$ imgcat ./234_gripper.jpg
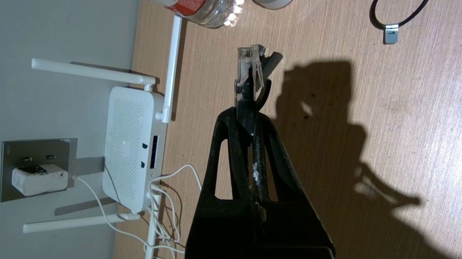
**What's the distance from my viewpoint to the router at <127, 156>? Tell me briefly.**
Somewhere near 18.6 inches.

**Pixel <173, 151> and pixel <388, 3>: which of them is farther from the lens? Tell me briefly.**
Probably pixel <173, 151>.

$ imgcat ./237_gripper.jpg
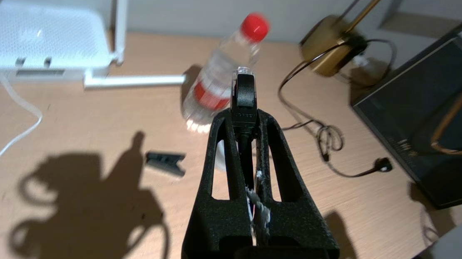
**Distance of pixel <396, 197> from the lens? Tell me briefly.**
Its depth is about 24.1 inches.

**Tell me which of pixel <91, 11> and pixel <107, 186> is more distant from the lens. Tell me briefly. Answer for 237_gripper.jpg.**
I think pixel <91, 11>.

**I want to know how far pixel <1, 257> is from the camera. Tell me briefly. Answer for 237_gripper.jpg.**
11.1 inches or so.

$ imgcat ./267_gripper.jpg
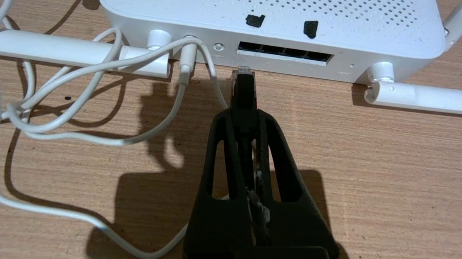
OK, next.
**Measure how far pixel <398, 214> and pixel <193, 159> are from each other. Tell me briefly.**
It comes to 4.8 inches.

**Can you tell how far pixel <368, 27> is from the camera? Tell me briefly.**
Maybe 6.0 inches.

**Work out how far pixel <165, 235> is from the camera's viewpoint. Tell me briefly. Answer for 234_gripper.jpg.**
18.2 inches or so.

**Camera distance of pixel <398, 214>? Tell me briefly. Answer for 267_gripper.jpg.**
Somewhere near 6.1 inches.

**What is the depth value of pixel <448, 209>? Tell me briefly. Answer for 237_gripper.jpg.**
Close to 26.4 inches.

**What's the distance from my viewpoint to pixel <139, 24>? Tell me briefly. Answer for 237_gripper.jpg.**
Around 20.1 inches.

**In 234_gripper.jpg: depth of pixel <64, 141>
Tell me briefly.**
17.1 inches, roughly.

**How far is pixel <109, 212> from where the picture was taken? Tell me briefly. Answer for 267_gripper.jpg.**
5.2 inches.

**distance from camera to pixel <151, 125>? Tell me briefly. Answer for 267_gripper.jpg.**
The depth is 6.0 inches.

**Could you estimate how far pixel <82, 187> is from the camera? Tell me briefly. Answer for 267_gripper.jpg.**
Depth: 5.3 inches.

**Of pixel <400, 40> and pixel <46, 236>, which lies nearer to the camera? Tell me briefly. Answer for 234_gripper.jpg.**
It looks like pixel <400, 40> is nearer.

